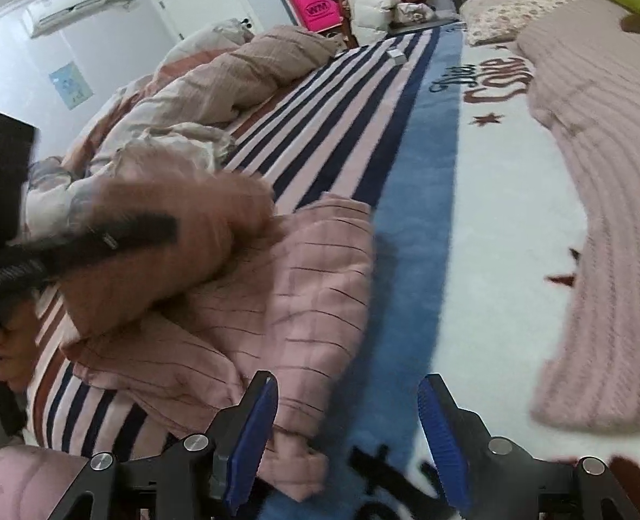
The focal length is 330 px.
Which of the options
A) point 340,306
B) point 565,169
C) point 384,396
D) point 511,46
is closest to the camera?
point 384,396

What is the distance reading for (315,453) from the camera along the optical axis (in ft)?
0.439

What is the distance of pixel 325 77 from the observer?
83.2 centimetres

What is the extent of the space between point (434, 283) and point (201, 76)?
83.5 cm

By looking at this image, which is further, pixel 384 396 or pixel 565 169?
pixel 565 169

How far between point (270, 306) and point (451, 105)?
1.166 feet

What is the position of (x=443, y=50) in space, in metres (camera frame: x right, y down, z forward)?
(0.272, -0.497, 0.628)

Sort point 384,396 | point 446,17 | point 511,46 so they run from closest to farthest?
point 384,396, point 511,46, point 446,17

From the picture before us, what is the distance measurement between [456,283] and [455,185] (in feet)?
0.353

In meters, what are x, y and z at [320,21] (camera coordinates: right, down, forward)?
(-0.035, -1.893, 2.155)

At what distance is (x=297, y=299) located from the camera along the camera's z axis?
184 millimetres

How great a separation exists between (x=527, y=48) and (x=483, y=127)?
0.248m

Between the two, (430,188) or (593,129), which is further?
(430,188)

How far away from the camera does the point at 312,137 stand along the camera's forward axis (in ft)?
1.605

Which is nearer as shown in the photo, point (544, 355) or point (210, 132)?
point (544, 355)

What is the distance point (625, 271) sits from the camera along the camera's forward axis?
106 millimetres

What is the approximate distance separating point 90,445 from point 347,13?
7.099 ft

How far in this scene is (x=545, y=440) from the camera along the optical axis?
100mm

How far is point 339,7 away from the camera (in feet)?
5.268

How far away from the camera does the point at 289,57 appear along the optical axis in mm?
863

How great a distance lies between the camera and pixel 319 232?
0.669 ft

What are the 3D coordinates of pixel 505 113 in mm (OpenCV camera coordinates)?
(202, -171, 307)

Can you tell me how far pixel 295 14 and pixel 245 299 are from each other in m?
2.856
